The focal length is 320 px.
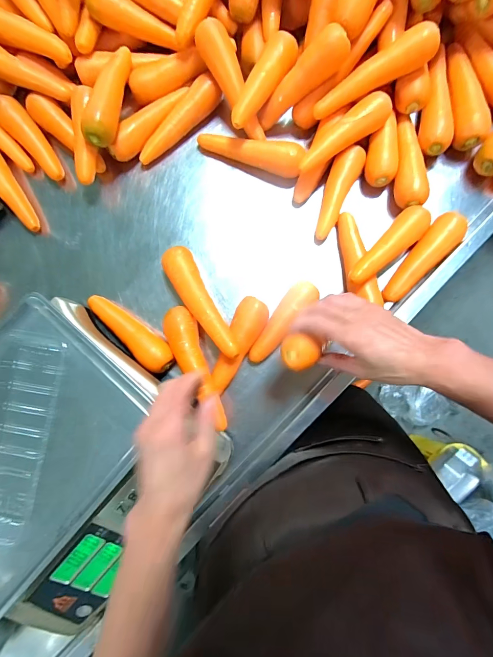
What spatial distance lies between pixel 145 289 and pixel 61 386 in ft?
0.648

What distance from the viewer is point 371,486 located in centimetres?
32.4

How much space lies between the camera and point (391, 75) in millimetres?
468

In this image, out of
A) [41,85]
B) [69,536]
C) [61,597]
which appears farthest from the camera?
[41,85]

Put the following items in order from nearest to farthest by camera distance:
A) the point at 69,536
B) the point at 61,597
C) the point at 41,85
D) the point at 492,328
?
1. the point at 69,536
2. the point at 61,597
3. the point at 41,85
4. the point at 492,328

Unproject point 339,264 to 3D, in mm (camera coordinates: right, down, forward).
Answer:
(146, -100, 507)

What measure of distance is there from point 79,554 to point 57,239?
0.471 m

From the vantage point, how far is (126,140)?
0.514 m

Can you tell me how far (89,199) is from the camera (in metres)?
0.551

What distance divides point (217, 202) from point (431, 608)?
0.532m

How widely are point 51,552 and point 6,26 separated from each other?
0.783 metres

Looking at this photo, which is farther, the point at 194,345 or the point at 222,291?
the point at 222,291

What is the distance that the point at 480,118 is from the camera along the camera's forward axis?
0.480 metres

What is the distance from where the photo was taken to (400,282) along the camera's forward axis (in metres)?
0.473

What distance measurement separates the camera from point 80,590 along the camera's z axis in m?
0.436

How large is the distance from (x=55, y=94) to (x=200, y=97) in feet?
0.777

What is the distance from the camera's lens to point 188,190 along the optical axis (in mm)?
539

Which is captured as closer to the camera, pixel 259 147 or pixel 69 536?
pixel 69 536

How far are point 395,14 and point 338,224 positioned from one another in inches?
11.99

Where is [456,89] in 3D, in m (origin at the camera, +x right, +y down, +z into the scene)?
(0.328, -0.373, 0.505)

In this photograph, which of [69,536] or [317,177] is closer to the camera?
[69,536]

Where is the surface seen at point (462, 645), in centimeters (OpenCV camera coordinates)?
(9.4, 13.8, 14.1)

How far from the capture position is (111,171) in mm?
558
